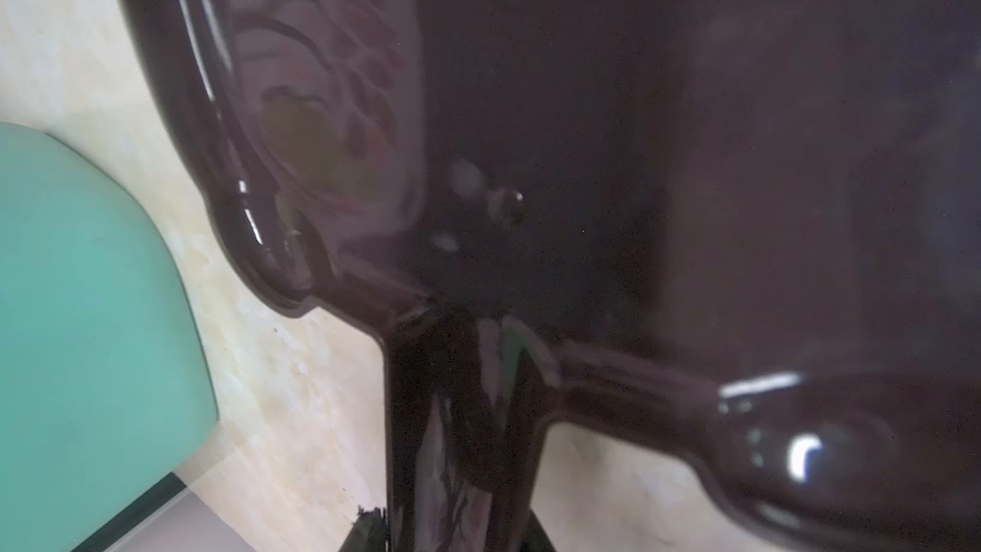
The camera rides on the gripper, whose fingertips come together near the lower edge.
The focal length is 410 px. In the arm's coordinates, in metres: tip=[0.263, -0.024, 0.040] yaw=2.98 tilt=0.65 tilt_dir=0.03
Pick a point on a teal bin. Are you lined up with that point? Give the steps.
Teal bin: at (32, 391)
Spot straight below the gripper: (436, 541)
Gap right in the image ≈ -0.175 m
Gap up in the image ≈ -0.024 m, after correcting for the viewing angle (in raw pixels, the point is above the landing spot)
Image right, in the arm's axes = (cos(yaw), sin(yaw)) = (cos(2.98), sin(2.98)) = (-0.987, 0.161)
Image up, in the arm's axes = (-sin(yaw), cos(yaw)) = (-0.161, -0.987)
Move = gap right · image right + gap up · image up = -0.175 · (-0.987, 0.161) + (-0.024) · (-0.161, -0.987) = (0.177, -0.004) m
New position = tip + move = (0.263, -0.024) + (0.177, -0.004) = (0.440, -0.028) m
Distance to move = √(0.177² + (-0.004)²) = 0.177 m
Lined up (within 0.02 m)? 0.177 ≥ 0.02, so no
